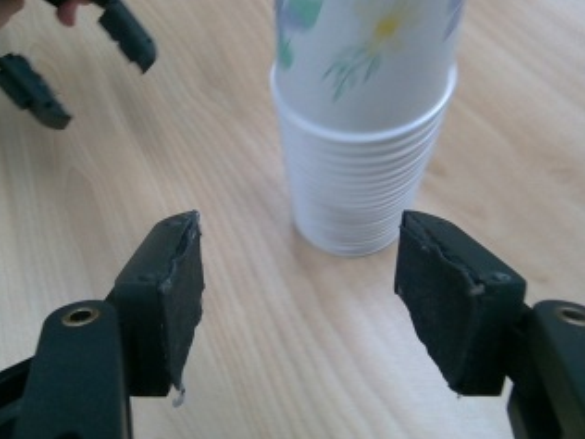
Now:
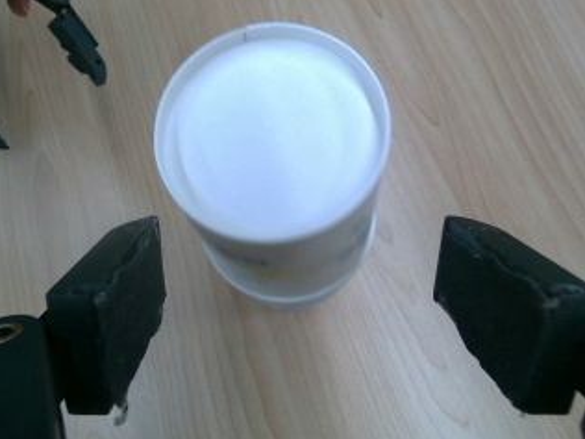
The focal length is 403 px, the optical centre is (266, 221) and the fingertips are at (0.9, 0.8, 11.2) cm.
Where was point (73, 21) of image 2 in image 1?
[121, 9]
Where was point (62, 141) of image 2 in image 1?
[92, 154]
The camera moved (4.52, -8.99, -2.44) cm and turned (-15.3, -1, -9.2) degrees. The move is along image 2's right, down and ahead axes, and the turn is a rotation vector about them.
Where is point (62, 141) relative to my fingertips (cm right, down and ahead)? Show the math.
Same point in image 1: (92, 154)
Lens distortion: small
Without the rotation = (92, 154) rotated by (15.3, 1, 9.2) degrees = (107, 7)
Disparity in y = 7 - 141 = -134 px
Pixels from centre = 7 - 221 = -214 px
Depth = (focal length · move down - pixels from centre · move ahead) / disparity = (403 · (-8.99) - (-214) · (-2.44)) / (-134) = (-3622.97 - 522.16) / (-134) = -4145.13 / (-134) = 30.9 cm
Right of the camera ≈ -15.8 cm
Down from the camera ≈ -6.2 cm
From the fingertips = (right, down, depth) - fingertips = (-15.8, -6.2, 30.9) - (0.9, 0.8, 11.2) = (-16.7, -7.0, 19.7) cm
Would closing now pinch that exact spot? no
